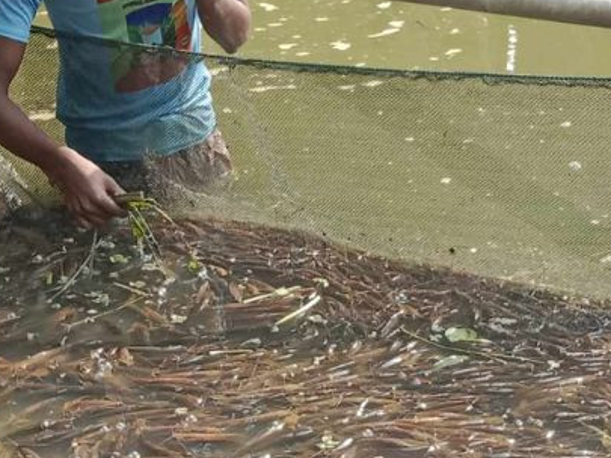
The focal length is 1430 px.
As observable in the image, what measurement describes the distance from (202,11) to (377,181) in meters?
0.64

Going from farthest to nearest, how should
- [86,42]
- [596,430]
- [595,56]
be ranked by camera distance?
[595,56] > [86,42] > [596,430]

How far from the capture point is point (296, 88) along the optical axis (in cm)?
335

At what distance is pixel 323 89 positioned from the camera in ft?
10.9

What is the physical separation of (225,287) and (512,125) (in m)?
0.81

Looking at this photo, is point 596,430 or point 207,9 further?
point 207,9

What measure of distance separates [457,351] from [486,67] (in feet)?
8.95

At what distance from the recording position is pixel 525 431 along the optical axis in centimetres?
293

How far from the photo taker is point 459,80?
3219 millimetres

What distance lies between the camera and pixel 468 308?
3337 mm

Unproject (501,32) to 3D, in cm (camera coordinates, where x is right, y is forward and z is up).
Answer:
(83, 603, 83)

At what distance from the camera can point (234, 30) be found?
3637mm

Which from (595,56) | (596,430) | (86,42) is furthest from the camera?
(595,56)

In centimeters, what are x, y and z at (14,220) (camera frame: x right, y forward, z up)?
(-76, 375, 2)

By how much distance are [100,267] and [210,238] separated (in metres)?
0.28

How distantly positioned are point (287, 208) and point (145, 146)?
0.39 m

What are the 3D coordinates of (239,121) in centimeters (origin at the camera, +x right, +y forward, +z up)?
(-16, 348, 26)

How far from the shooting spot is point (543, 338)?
3226 millimetres

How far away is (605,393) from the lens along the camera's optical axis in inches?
119

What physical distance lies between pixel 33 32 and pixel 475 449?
4.91 feet

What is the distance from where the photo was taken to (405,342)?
3.26 meters

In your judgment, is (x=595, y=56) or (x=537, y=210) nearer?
(x=537, y=210)
